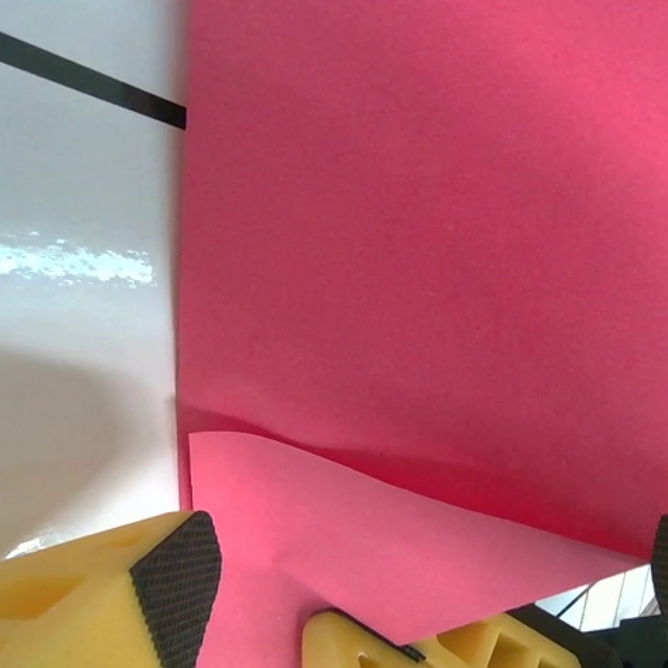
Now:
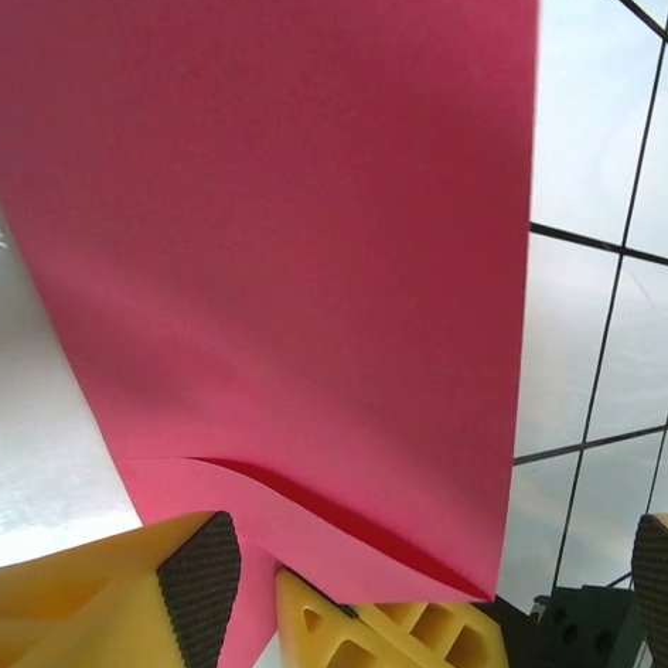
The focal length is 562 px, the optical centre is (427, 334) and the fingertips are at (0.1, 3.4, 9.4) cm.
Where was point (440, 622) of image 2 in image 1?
[514, 658]
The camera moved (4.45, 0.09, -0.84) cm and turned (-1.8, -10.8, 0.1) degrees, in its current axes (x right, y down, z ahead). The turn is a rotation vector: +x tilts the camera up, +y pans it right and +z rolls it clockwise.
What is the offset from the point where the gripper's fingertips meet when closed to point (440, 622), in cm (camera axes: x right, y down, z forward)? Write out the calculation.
In image 1: (514, 658)
Lens distortion: small
Corrected for the turn = (514, 658) rotated by (1.8, 10.8, -0.1) degrees = (625, 650)
Shift in x = 625 - 440 = 185 px
Pixels from centre = 625 - 427 = 198 px
Depth = (focal length · move right - pixels from centre · move ahead) / shift = (562 · 4.45 - 198 · (-0.84)) / 185 = (2500.9 - (-166.32)) / 185 = 2667.22 / 185 = 14.4 cm
Right of the camera = (x - centre x) · depth / focal length = (440 - 427) · 14.4 / 562 = 0.3 cm
Down from the camera = (y - centre y) · depth / focal length = (622 - 334) · 14.4 / 562 = 7.4 cm
Offset = (right, down, depth) - fingertips = (0.3, 7.4, 14.4) - (0.1, 3.4, 9.4) = (0.2, 4.0, 5.0) cm
Between the fingers? no
